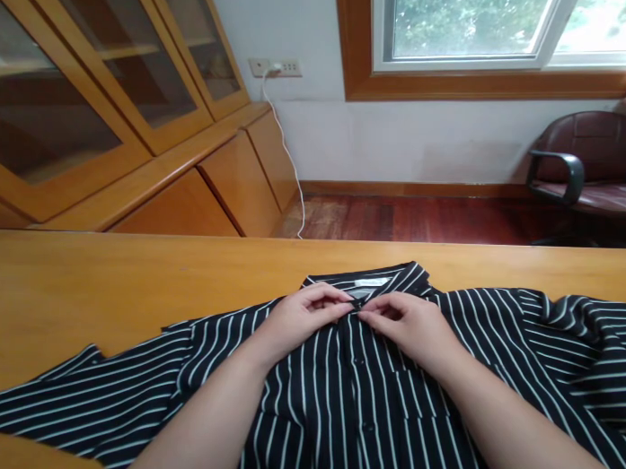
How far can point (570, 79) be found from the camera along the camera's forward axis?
109.5cm

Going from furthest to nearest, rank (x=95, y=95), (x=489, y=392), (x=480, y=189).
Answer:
1. (x=480, y=189)
2. (x=95, y=95)
3. (x=489, y=392)

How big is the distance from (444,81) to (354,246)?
1.305 metres

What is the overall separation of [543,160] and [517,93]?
435mm

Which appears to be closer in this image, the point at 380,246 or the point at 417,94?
the point at 380,246

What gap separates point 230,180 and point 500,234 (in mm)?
1359

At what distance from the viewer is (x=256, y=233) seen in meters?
1.399

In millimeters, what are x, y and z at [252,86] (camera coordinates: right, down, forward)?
(-277, -945, 1424)

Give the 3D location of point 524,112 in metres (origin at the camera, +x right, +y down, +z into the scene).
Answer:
(1.039, -0.805, 1.229)

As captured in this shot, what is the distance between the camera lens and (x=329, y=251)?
1.667ft

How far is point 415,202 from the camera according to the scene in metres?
1.678

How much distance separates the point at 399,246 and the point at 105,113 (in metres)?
0.847

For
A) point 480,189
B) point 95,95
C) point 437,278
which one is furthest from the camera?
point 480,189

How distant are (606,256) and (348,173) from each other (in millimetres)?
1482

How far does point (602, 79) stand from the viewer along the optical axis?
1.067m

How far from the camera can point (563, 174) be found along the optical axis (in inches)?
46.02

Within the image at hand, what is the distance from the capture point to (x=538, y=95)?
3.818 ft

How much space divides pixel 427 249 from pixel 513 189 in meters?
1.627

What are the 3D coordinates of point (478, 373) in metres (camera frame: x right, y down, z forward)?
(0.162, 0.182, 0.251)

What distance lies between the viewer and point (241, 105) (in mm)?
1401

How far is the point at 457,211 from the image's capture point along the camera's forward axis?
1592mm

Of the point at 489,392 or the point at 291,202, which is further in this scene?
the point at 291,202

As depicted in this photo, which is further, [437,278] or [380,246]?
[380,246]
